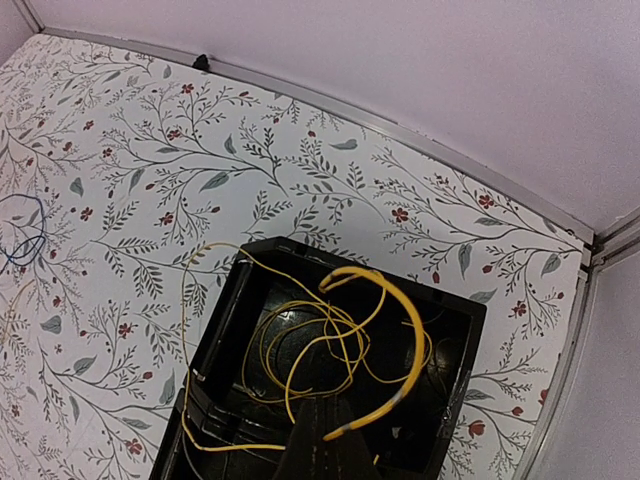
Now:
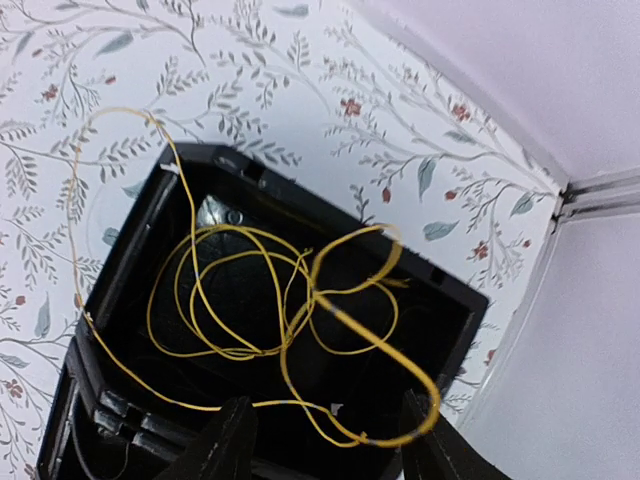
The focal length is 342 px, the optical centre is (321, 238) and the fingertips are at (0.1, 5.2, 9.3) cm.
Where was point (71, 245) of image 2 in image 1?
[195, 333]
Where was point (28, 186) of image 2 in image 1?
[155, 289]
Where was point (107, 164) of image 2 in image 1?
[221, 273]
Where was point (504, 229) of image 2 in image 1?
[537, 287]
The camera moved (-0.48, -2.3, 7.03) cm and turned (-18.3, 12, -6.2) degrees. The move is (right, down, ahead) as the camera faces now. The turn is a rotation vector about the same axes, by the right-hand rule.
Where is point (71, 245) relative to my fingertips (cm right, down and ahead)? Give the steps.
Same point in image 1: (195, 333)
Lens distortion: too large to triangulate
Depth by eye ≈ 17.8 cm
Right of the camera ≈ -15.9 cm
Down from the camera ≈ 0.5 cm
Offset = (right, down, depth) - fingertips = (-15.9, 0.5, 17.8) - (0.1, 5.2, 9.3) = (-16.0, -4.7, 8.5) cm
Between the fingers? no
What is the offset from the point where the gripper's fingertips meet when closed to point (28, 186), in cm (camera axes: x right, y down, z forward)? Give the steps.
Same point in image 1: (155, 289)
Lens distortion: too large to triangulate
Depth by eye ≈ 17.2 cm
Right of the camera ≈ -20.0 cm
Down from the camera ≈ -3.5 cm
Offset = (right, down, depth) - fingertips = (-20.0, -3.5, 17.2) - (0.1, 5.2, 9.3) = (-20.1, -8.7, 7.9) cm
Between the fingers? no
